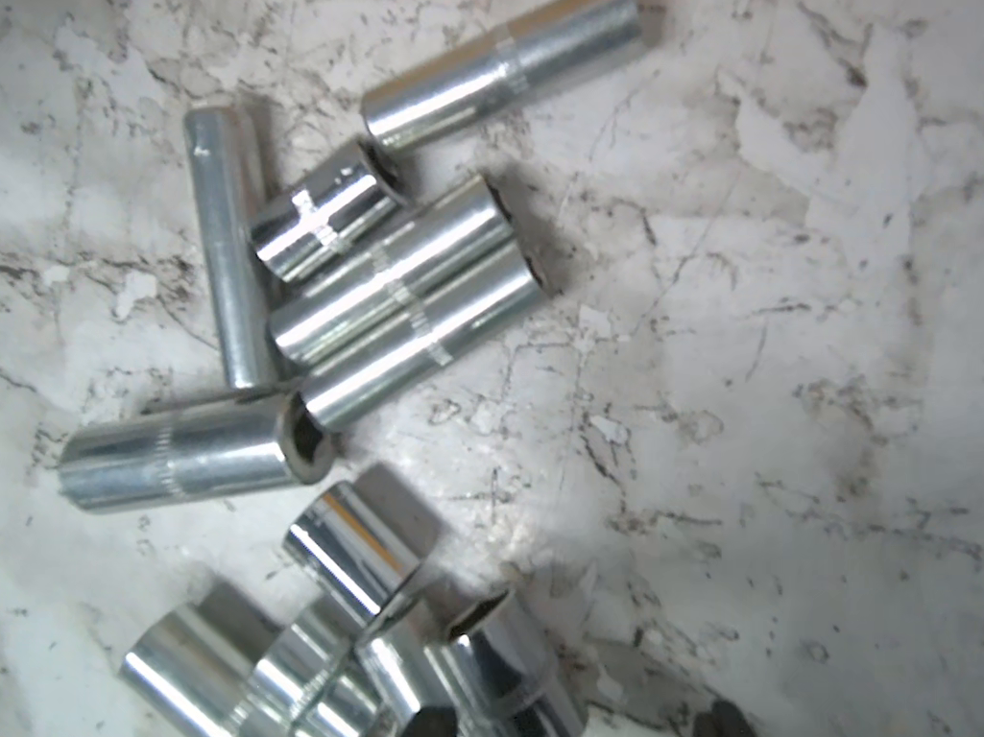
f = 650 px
> Measure longest side of the shiny steel socket near [575, 35].
[a] 49 millimetres
[b] 73 millimetres
[a] 49 millimetres
